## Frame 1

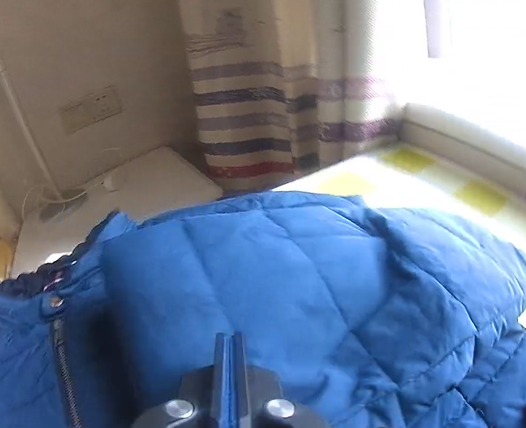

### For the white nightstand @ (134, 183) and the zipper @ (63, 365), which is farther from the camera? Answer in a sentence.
Of the white nightstand @ (134, 183) and the zipper @ (63, 365), the more remote from the camera is the white nightstand.

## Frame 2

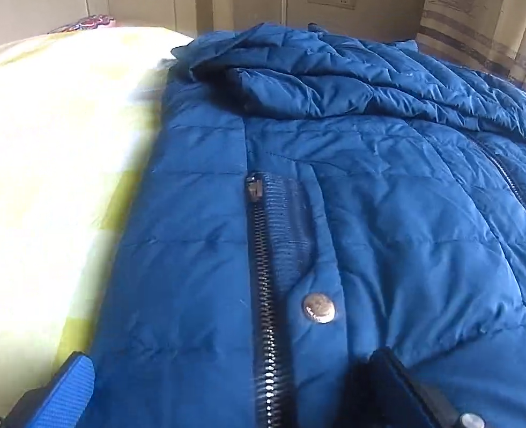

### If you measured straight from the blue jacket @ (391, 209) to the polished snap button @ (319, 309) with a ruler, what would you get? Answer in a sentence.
The real-world distance between the blue jacket @ (391, 209) and the polished snap button @ (319, 309) is approximately 67 mm.

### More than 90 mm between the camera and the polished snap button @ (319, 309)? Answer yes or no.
yes

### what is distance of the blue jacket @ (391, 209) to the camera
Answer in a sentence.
The picture puts the blue jacket @ (391, 209) at a depth of 150 mm.

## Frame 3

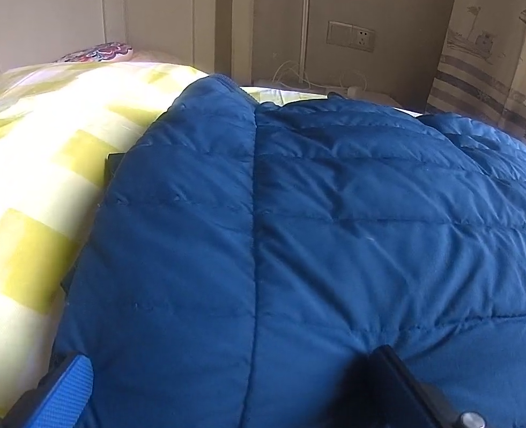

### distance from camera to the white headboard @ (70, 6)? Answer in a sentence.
The camera depth at the white headboard @ (70, 6) is 834 mm.

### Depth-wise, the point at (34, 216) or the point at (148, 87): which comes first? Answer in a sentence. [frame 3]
Of the two, the point at (34, 216) and the point at (148, 87), the one nearest the camera is the point at (34, 216).

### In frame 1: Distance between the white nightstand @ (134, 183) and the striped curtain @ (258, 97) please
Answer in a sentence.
The white nightstand @ (134, 183) and the striped curtain @ (258, 97) are 365 mm apart.

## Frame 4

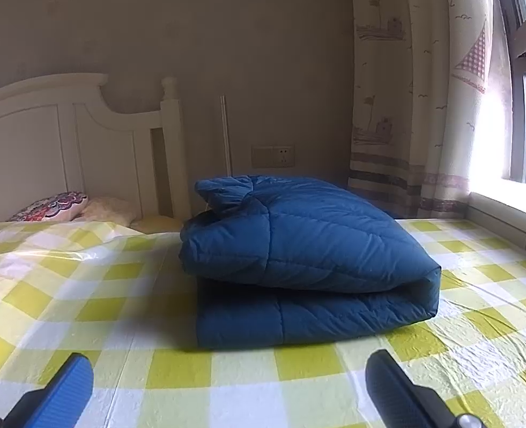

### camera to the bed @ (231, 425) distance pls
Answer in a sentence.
Seen from the camera, the bed @ (231, 425) lies at a depth of 199 mm.

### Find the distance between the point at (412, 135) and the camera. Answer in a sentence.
In camera coordinates, the point at (412, 135) has a depth of 841 mm.

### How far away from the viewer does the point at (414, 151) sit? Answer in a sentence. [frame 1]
By my estimate, the point at (414, 151) is 408 mm from the camera.

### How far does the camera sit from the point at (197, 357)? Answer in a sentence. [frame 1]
From the lens, the point at (197, 357) is about 121 mm away.

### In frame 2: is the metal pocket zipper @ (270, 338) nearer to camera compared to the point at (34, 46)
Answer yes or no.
yes

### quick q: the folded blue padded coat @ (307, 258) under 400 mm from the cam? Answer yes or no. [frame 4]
yes

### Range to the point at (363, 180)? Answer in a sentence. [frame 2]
The range from the camera to the point at (363, 180) is 167 mm.

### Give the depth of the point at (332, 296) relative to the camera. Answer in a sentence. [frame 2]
Seen from the camera, the point at (332, 296) lies at a depth of 117 mm.

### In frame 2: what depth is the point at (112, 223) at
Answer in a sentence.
The point at (112, 223) is at a depth of 163 mm.

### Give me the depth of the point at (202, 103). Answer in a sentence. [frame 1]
In camera coordinates, the point at (202, 103) has a depth of 711 mm.

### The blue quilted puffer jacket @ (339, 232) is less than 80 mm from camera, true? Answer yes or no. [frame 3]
no

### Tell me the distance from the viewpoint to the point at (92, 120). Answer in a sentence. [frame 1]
The distance from the camera to the point at (92, 120) is 812 mm.

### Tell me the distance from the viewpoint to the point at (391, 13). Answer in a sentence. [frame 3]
The point at (391, 13) is at a depth of 953 mm.

